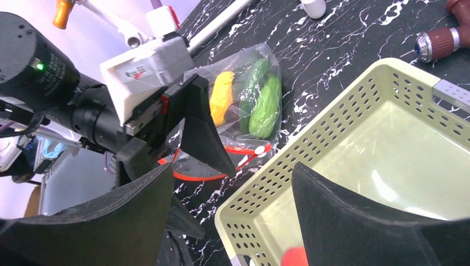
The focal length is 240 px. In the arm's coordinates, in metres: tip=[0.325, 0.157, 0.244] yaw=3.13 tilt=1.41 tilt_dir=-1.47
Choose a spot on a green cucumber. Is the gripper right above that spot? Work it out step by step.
Green cucumber: at (265, 113)
Going straight down, the gripper lands at: (329, 218)
Gap right in the picture ≈ -0.062 m
Gap up in the picture ≈ 0.169 m
Picture right, in the arm's axes = (cos(yaw), sin(yaw)) = (cos(3.13), sin(3.13)) = (-1.000, 0.012)
Picture up, in the arm's axes = (-sin(yaw), cos(yaw)) = (-0.012, -1.000)
Move = gap right × picture right + gap up × picture up = -0.062 × (-1.000, 0.012) + 0.169 × (-0.012, -1.000) = (0.060, -0.170) m
New position = tip + move = (0.325, 0.157) + (0.060, -0.170) = (0.385, -0.013) m
Distance to move = √(0.060² + (-0.170)²) = 0.180 m
Lined up (within 0.02 m)? 0.180 ≥ 0.02, so no
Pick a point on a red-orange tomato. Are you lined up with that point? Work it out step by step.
Red-orange tomato: at (292, 254)
Going straight down, the gripper lands at: (329, 218)
Gap right in the picture ≈ -0.055 m
Gap up in the picture ≈ -0.042 m
Picture right, in the arm's axes = (cos(yaw), sin(yaw)) = (cos(3.13), sin(3.13)) = (-1.000, 0.012)
Picture up, in the arm's axes = (-sin(yaw), cos(yaw)) = (-0.012, -1.000)
Move = gap right × picture right + gap up × picture up = -0.055 × (-1.000, 0.012) + (-0.042) × (-0.012, -1.000) = (0.056, 0.041) m
New position = tip + move = (0.325, 0.157) + (0.056, 0.041) = (0.381, 0.198) m
Distance to move = √(0.056² + 0.041²) = 0.069 m
Lined up (within 0.02 m)? 0.069 ≥ 0.02, so no
